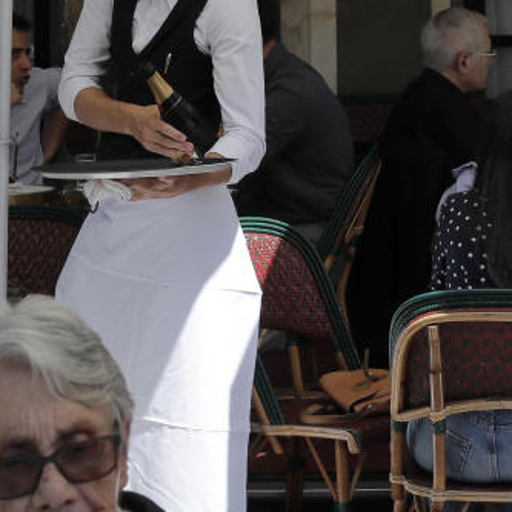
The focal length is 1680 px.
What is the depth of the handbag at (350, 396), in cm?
477.3
